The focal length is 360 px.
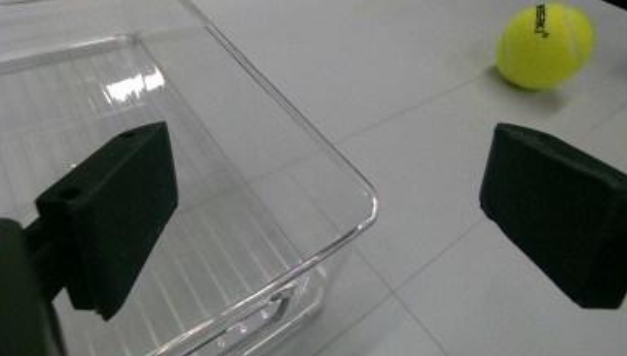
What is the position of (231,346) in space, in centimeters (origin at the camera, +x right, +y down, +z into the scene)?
(-3.2, 6.6, 14.0)

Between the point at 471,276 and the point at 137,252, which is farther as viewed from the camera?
the point at 471,276

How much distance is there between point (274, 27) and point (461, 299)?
260mm

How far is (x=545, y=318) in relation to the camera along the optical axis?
6.86 inches

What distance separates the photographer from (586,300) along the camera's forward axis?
70mm

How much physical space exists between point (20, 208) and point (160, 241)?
0.067m

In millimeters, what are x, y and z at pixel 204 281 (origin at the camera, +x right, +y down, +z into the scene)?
(-48, 45, 155)

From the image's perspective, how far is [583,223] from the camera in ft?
0.227

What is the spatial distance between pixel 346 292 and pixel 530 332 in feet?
0.290

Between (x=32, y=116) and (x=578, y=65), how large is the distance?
37.8 cm

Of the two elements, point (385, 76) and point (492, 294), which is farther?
point (385, 76)

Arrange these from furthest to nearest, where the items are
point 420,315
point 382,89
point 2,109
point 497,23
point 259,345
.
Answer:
point 497,23 > point 382,89 > point 2,109 > point 420,315 > point 259,345

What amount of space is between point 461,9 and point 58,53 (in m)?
0.401

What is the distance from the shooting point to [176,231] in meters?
0.168

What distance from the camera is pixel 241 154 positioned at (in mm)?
208

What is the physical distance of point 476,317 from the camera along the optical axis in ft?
0.553

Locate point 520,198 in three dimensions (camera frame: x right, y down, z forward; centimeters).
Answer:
(4.8, 0.5, 8.4)

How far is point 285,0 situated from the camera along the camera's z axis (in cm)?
35.1

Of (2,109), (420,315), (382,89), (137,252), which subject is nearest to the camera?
(137,252)

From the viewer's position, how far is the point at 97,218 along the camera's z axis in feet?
0.212

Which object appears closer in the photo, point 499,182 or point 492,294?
point 499,182

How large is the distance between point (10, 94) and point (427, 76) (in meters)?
0.296

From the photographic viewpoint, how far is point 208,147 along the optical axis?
0.676 ft
